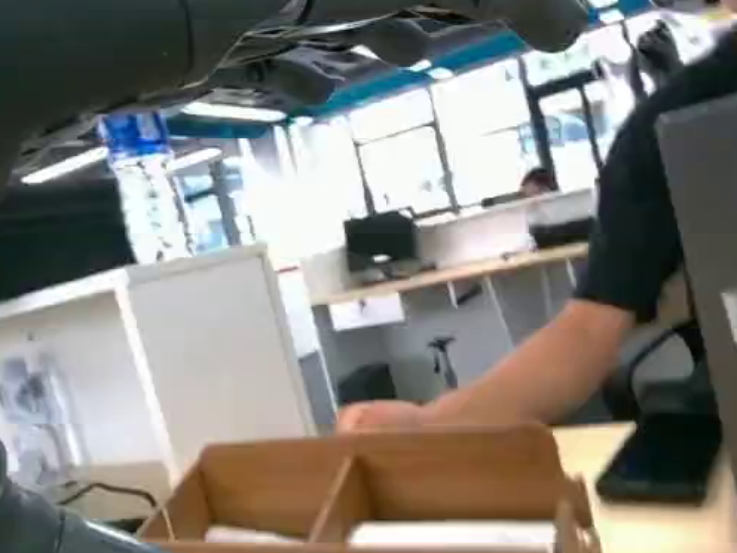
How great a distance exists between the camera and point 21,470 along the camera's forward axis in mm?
922

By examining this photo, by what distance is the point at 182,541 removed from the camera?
1.036 ft

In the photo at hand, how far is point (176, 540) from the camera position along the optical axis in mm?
311

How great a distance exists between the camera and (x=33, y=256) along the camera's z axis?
0.726m

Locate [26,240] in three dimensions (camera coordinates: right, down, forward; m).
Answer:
(-0.366, -0.039, 0.721)

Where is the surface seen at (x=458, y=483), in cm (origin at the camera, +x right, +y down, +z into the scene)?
(3.8, 8.7, 26.4)

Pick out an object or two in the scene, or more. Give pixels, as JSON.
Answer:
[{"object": "box", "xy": [376, 483]}]

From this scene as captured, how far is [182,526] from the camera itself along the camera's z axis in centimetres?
31.8

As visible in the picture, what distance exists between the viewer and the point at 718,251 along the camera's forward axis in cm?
29.1

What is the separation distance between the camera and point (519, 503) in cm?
25.0

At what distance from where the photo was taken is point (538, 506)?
246 millimetres
